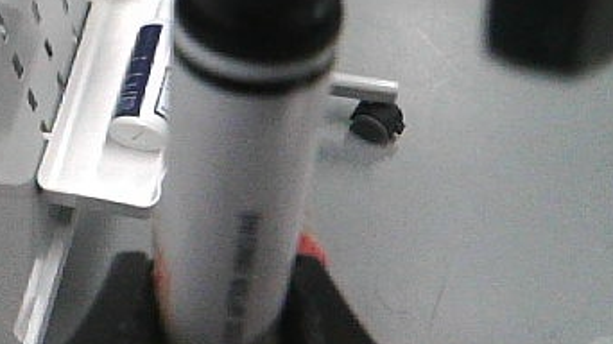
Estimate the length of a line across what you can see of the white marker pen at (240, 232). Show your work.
Physical size ≈ 1.5 cm
Opposite edges: (156, 217), (297, 243)
Size in the image = √((297 − 156)² + (243 − 217)²) = 143 px
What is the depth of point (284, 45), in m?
0.07
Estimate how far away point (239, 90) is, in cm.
7.5
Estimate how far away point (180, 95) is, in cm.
7.9
